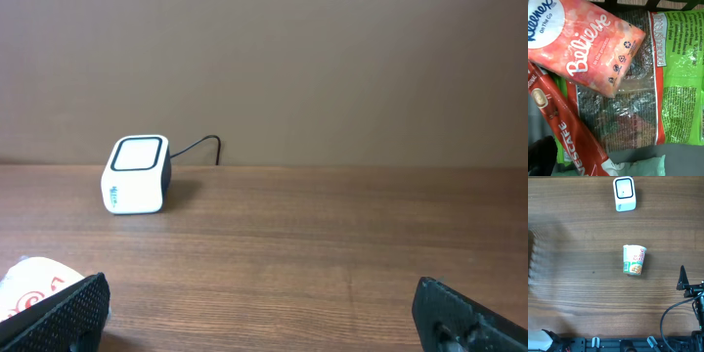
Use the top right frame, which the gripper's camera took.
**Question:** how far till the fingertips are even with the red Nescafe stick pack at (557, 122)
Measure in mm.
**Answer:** 27 mm.

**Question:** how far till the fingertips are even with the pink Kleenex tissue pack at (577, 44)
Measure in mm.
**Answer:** 25 mm.

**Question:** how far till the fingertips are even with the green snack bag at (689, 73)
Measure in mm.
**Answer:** 69 mm.

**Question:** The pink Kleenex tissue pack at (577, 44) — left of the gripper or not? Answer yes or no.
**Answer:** Yes.

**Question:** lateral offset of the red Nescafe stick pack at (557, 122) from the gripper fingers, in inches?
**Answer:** Left by 2.4 in.

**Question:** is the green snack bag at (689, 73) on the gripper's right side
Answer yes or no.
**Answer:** Yes.

